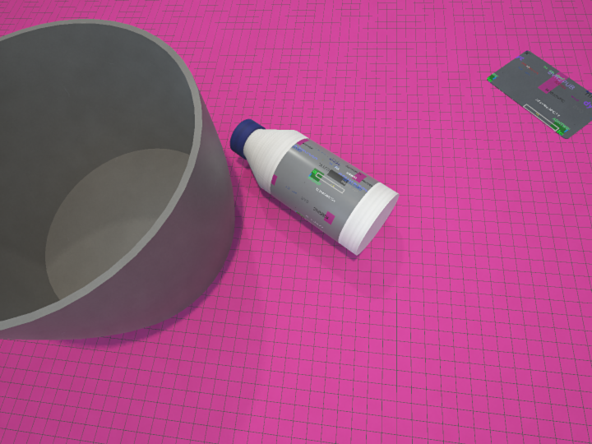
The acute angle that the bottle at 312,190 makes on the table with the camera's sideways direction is 39°.
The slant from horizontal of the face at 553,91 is 0°.
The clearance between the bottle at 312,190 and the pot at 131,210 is 11 mm.
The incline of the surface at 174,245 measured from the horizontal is 89°.
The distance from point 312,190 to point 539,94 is 232 mm.
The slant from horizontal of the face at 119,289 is 90°.
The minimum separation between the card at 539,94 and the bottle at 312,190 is 156 mm.
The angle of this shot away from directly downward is 23°.
